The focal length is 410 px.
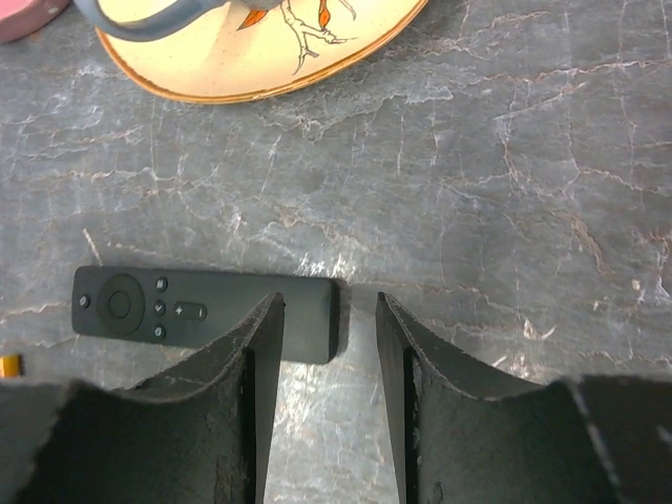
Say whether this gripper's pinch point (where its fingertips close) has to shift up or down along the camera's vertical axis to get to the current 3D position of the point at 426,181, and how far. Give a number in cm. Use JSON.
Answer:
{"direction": "up", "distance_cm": 5.0}

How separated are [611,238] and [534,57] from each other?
0.08 meters

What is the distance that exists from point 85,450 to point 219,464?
0.03 m

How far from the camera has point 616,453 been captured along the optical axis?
0.03 m

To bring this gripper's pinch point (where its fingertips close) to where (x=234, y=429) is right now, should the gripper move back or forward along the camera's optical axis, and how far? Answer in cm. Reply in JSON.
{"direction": "back", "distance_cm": 7.6}

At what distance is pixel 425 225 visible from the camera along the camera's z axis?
179mm

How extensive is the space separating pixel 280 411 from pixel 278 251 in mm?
77

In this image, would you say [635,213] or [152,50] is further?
[152,50]

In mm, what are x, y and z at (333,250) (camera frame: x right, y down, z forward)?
(0, -1, 192)

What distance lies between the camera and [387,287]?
18.3 cm

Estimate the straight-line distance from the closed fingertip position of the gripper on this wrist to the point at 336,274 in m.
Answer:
0.04

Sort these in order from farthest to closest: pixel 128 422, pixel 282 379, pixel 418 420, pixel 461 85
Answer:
pixel 282 379, pixel 461 85, pixel 418 420, pixel 128 422

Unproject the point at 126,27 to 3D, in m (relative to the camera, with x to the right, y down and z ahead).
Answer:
(-0.081, -0.087, 0.158)

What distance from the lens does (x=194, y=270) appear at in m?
0.20

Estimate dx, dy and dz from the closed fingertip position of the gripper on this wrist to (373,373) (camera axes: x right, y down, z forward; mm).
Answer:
(20, 36, 35)

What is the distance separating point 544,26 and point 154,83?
0.571 ft

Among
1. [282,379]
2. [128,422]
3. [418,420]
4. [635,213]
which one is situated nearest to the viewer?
[128,422]

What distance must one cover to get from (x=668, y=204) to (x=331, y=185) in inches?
5.27

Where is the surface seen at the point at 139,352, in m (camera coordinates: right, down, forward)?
(-0.107, 0.055, 0.224)

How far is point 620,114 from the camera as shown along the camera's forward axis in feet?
0.52

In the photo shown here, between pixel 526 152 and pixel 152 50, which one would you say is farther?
pixel 152 50

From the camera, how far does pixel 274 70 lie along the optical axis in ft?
0.60

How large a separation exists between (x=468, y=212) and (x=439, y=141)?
34 mm

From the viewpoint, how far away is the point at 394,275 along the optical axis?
0.18m

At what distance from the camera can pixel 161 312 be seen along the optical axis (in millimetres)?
203

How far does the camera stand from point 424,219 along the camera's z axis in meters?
0.18
